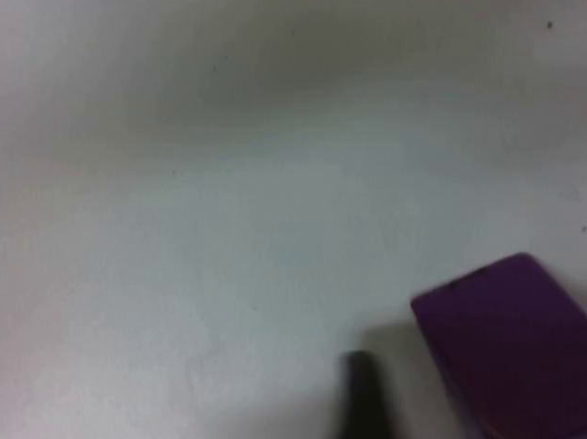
Tell me how far into the scene point (315, 143) sits, measured from the camera.
[A] 13.4 cm
[B] 8.7 cm
-> [A] 13.4 cm
how far point (189, 296) from point (154, 282)
I need it in cm.
-> 0.9 cm.
Find the real distance, not the image one, between point (438, 371) and point (315, 143).
[A] 4.1 cm
[B] 5.9 cm
[C] 8.4 cm
[D] 2.9 cm
-> [B] 5.9 cm
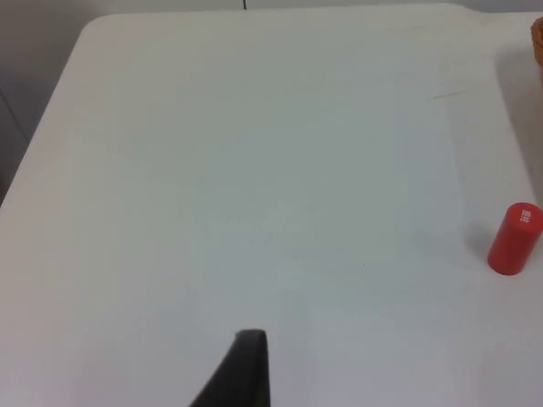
Tell me how far into the scene point (422, 143) sits, measured from the camera.
[A] 30.1 cm
[B] 106.9 cm
[C] 56.8 cm
[D] 201.3 cm
-> [C] 56.8 cm
how far point (299, 372) from point (208, 35)
[A] 159.3 cm
[B] 86.7 cm
[C] 47.2 cm
-> [C] 47.2 cm
Find the real distance, not the image one, between point (340, 76) and point (422, 143).
[A] 3.8 cm
[B] 7.3 cm
[C] 14.0 cm
[D] 26.7 cm
-> [C] 14.0 cm
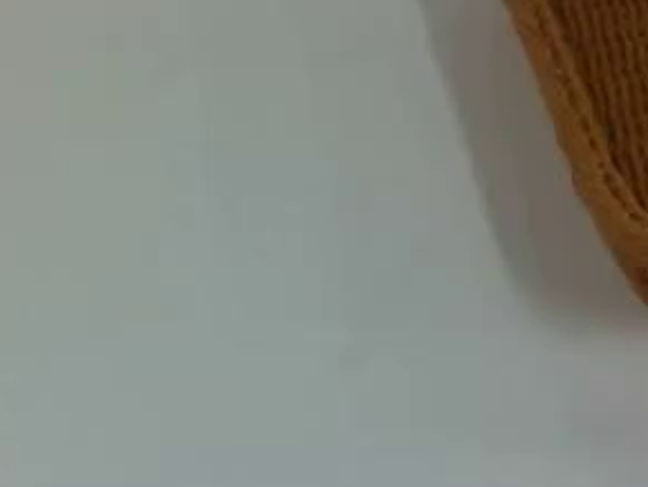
Tell me how far into the scene point (5, 111) sits, measured from the camera.
[A] 10.9 cm
[B] 63.5 cm
[C] 35.3 cm
[D] 19.7 cm
-> [B] 63.5 cm
how far point (5, 111) from point (424, 281)
[A] 22.1 cm
[B] 2.5 cm
[C] 5.2 cm
[D] 10.7 cm
-> [A] 22.1 cm
Find the real distance, not the image one, between point (516, 247) and point (406, 268).
[A] 4.4 cm
[B] 9.0 cm
-> [A] 4.4 cm
